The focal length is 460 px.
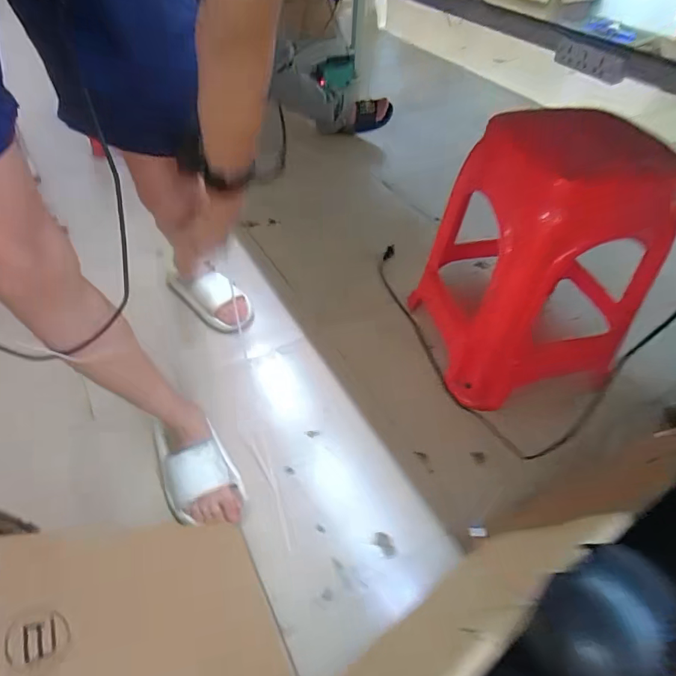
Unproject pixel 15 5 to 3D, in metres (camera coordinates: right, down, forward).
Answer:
(-0.320, -0.330, 0.456)

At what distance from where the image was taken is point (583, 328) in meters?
1.177

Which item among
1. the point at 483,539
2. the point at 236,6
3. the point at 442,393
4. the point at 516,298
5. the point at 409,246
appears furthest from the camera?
the point at 409,246

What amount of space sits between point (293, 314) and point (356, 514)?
509 millimetres

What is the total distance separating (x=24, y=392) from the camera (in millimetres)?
964

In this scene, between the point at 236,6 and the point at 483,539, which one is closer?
the point at 236,6

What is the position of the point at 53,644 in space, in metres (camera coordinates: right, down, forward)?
(-0.286, 0.308, 0.463)

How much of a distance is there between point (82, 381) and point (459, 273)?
995 mm

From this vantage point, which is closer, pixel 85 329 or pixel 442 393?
pixel 85 329

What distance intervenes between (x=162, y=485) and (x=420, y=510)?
1.460ft

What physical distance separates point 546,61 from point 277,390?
83.27 inches

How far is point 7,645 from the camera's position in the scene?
0.437 m

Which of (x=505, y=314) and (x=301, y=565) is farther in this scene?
(x=505, y=314)

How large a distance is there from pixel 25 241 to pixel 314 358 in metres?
0.670

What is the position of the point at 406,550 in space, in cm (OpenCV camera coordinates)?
(11.0, 33.9, 73.5)

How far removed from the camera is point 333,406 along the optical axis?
0.947 meters

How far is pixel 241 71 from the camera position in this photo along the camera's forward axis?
0.373 m

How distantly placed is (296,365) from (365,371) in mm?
156

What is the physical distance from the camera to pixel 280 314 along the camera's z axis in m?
1.108

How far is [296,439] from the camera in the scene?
884mm

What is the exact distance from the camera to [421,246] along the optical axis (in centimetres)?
122.0

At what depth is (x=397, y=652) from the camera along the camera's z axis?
1.536 feet

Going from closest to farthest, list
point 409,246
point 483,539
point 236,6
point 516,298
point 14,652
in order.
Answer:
1. point 236,6
2. point 14,652
3. point 483,539
4. point 516,298
5. point 409,246
